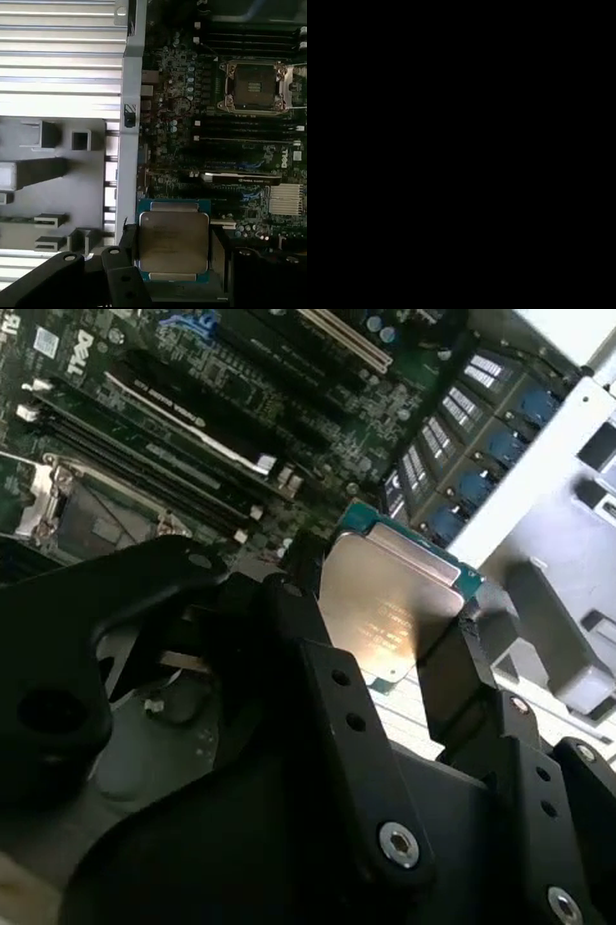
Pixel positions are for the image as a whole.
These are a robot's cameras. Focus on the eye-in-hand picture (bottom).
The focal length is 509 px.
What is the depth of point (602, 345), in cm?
17.0
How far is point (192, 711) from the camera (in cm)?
40.4
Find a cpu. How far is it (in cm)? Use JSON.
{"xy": [384, 611], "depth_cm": 14.5}
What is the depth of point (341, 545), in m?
0.14
